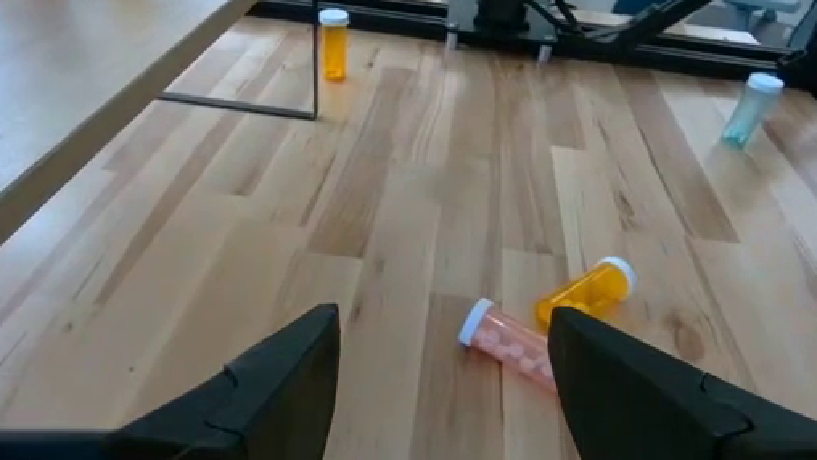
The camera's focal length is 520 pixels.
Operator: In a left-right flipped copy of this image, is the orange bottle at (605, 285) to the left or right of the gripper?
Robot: left
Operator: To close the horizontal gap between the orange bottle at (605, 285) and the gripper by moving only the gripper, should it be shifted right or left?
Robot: right
